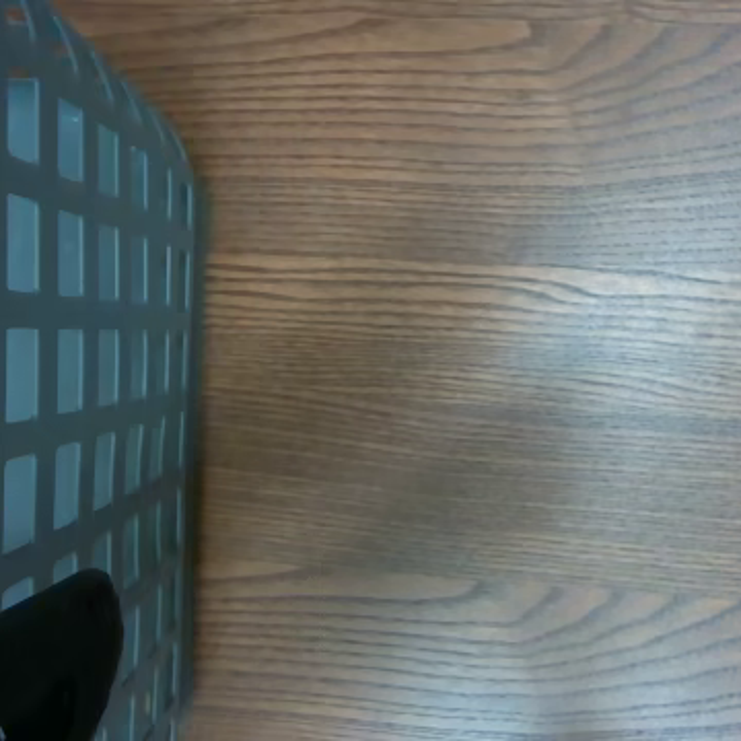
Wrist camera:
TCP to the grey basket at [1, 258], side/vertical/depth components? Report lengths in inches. left 5.2 inches, up 0.7 inches, forward 4.6 inches
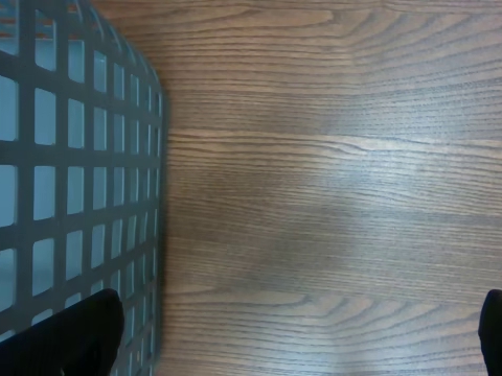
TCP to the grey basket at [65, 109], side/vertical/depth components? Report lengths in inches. left 5.2 inches, up 1.1 inches, forward 4.8 inches
